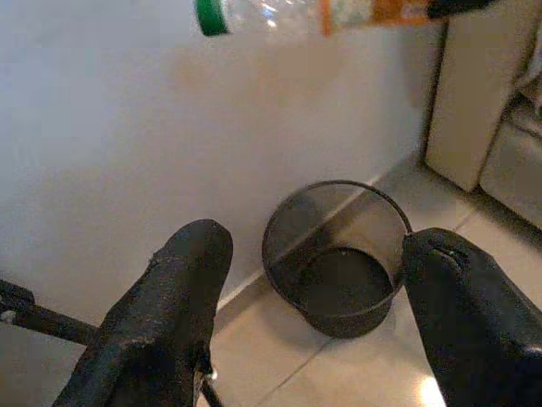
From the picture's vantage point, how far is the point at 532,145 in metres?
0.718

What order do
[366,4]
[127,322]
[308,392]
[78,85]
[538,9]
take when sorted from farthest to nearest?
1. [308,392]
2. [538,9]
3. [78,85]
4. [366,4]
5. [127,322]

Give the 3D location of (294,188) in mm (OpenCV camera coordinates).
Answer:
(45, -28, 708)

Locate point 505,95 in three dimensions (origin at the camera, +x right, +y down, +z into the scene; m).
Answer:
(0.417, -0.191, 0.657)

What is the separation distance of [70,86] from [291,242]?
0.555 metres

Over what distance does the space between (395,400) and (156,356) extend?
816 mm

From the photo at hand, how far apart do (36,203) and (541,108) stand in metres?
0.777

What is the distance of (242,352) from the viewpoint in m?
0.838

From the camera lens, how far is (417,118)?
82.1 centimetres

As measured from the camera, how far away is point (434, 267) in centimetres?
8.2

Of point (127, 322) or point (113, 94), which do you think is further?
point (113, 94)

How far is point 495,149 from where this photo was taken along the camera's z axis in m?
0.810

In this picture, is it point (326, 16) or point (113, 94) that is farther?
point (113, 94)

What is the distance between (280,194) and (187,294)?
625mm

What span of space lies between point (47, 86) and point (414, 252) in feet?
1.181

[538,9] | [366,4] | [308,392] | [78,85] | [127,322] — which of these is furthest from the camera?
[308,392]

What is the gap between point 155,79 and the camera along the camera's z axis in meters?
0.398

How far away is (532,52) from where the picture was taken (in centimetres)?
56.8

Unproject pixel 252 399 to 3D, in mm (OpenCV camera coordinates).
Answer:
(-39, 415, 792)

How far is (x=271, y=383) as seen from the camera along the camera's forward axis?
31.43 inches

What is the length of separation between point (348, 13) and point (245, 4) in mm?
74

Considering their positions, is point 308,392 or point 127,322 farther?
point 308,392

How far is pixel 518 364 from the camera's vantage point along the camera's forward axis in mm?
57
